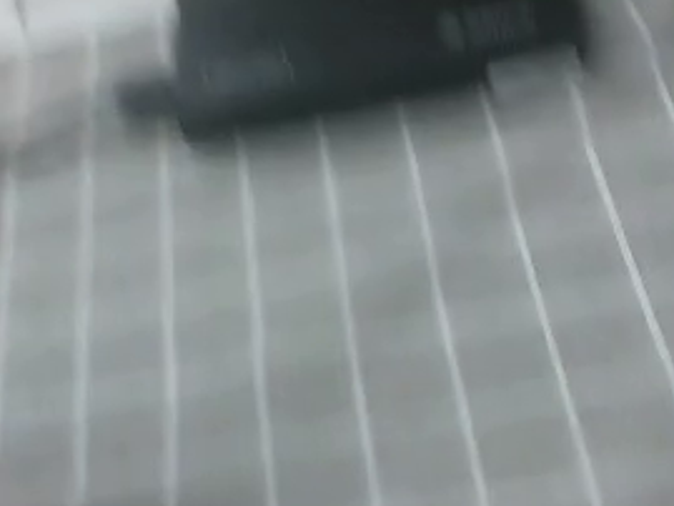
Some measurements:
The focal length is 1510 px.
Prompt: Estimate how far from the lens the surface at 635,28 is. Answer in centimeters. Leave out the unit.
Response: 75

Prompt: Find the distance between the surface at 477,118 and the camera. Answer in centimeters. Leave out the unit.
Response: 72

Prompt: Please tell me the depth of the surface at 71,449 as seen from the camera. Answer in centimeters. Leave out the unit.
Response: 61

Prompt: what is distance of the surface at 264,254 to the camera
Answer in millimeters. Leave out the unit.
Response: 680

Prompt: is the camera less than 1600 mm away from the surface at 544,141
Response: Yes.

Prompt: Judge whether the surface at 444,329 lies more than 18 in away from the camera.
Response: Yes.

